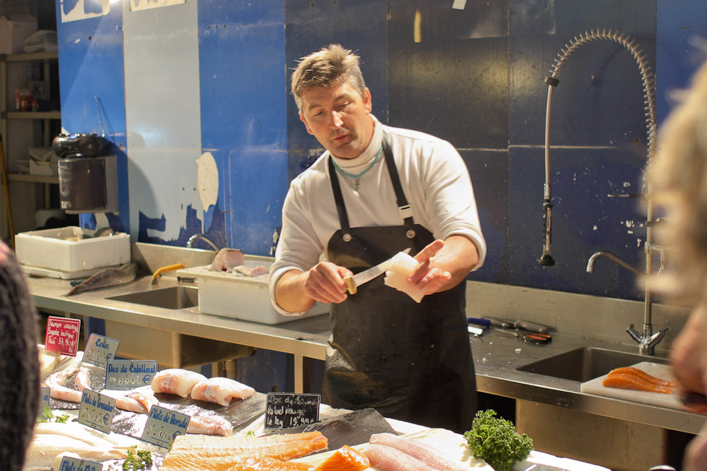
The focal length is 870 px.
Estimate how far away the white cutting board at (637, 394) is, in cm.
307.0
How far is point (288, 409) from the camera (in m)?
2.656
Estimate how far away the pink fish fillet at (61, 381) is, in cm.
302.9
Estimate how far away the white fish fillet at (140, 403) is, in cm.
282.4
